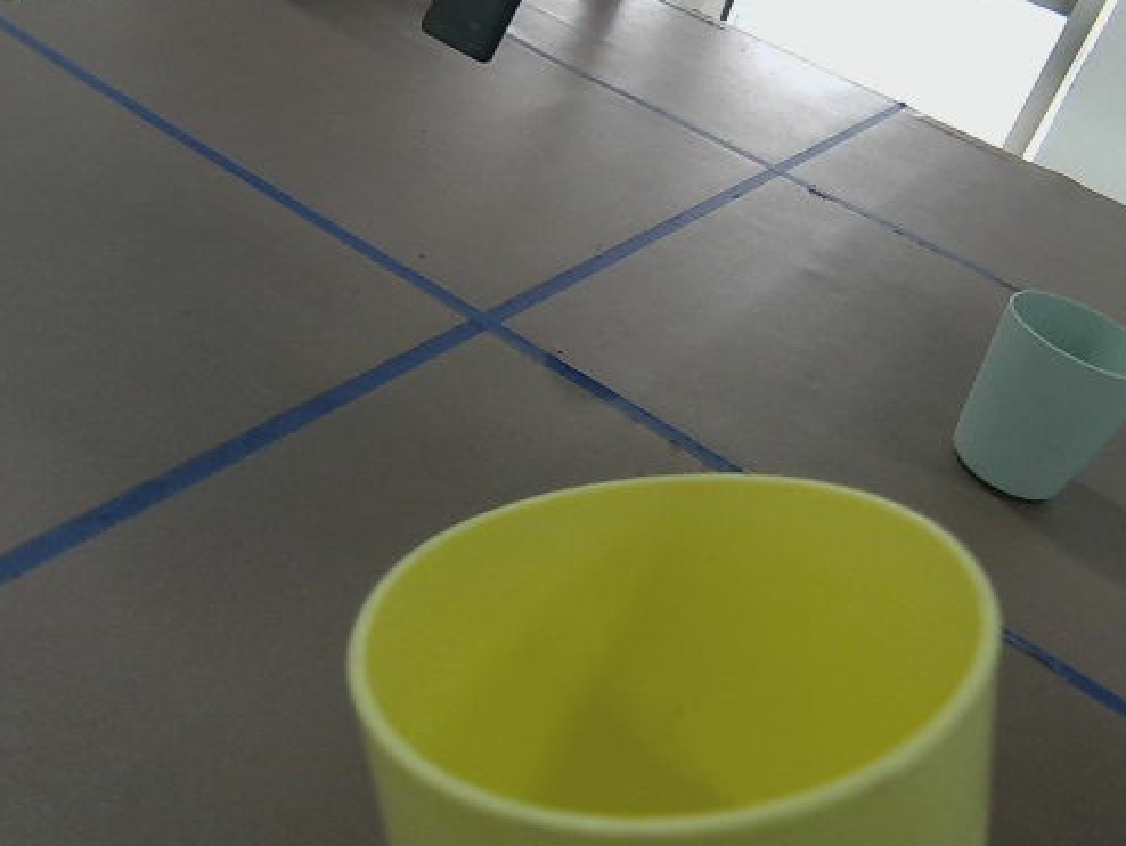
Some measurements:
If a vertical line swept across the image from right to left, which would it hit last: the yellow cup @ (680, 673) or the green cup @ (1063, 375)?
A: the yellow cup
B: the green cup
A

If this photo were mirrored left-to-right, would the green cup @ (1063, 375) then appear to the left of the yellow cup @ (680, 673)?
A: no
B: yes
B

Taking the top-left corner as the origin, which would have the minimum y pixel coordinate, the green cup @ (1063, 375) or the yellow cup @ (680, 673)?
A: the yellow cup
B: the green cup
B

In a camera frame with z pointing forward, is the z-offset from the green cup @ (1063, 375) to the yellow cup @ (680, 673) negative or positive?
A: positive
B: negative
B

